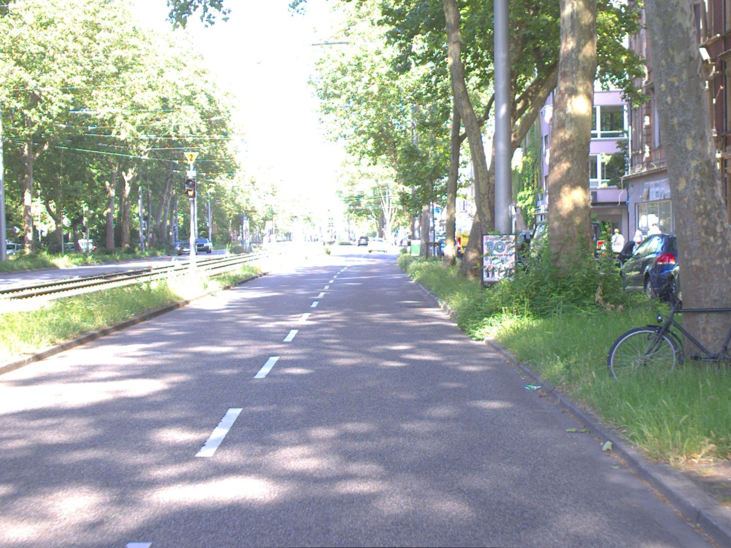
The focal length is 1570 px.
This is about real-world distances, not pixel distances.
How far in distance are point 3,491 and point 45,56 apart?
72.6m

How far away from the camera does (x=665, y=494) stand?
9.18 metres

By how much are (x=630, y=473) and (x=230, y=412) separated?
15.2 feet

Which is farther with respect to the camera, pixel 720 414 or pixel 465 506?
pixel 720 414

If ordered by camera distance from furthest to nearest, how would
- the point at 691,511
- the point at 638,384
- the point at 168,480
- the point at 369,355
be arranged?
the point at 369,355 > the point at 638,384 > the point at 168,480 > the point at 691,511

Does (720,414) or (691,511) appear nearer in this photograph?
(691,511)

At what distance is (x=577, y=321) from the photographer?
806 inches

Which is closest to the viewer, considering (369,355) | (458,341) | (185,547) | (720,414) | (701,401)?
(185,547)

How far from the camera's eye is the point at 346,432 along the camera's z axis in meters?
12.3

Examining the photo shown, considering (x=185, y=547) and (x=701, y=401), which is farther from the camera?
(x=701, y=401)

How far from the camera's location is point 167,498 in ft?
30.5

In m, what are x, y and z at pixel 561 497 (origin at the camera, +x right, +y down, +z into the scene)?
(1.17, 1.32, 9.30)

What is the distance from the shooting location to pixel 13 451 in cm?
1131

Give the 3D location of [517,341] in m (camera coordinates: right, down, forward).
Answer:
(1.96, 0.87, 20.25)

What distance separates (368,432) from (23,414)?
3.24m

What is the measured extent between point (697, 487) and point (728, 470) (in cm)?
65

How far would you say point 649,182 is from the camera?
74411 millimetres

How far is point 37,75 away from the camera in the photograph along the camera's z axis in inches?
3084

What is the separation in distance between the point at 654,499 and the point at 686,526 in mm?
930

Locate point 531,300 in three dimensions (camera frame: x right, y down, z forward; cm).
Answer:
(240, 39, 2269)

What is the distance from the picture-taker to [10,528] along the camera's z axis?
825 cm

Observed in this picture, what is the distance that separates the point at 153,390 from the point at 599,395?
4.82m

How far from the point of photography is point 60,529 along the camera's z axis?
822 cm
